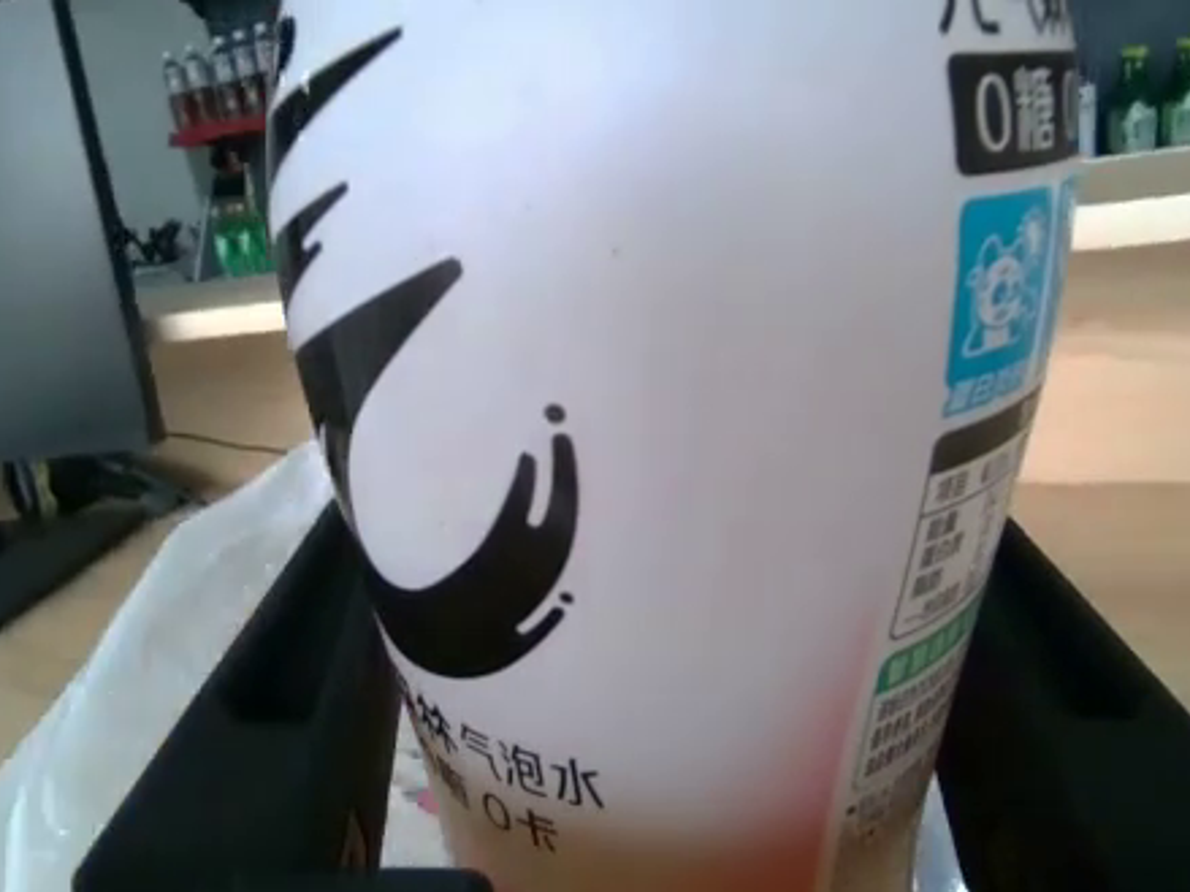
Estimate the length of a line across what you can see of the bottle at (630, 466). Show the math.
Actual size ≈ 5.7 cm
Opposite edges: (332, 466), (1017, 466)
Size in the image = 1017 − 332 = 685 px
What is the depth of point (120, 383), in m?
0.58
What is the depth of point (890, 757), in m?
0.08
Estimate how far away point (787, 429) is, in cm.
6.2
